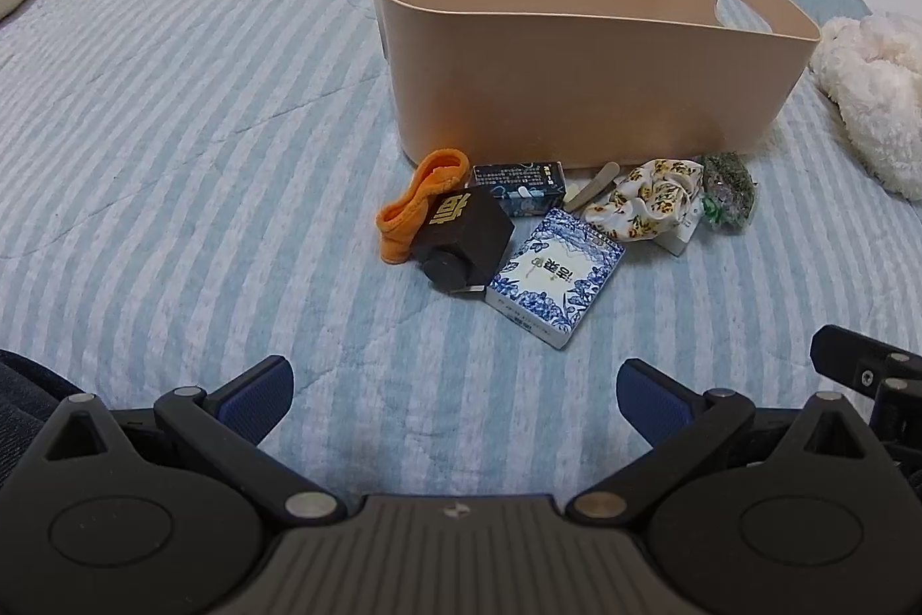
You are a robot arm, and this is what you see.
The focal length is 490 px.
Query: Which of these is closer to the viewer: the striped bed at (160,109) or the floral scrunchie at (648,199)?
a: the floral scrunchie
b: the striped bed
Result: a: the floral scrunchie
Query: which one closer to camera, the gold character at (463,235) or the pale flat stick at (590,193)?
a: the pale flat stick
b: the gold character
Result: b: the gold character
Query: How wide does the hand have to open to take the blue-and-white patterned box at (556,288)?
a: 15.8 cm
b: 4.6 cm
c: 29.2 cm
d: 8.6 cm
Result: b: 4.6 cm
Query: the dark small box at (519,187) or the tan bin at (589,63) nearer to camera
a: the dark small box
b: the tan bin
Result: b: the tan bin
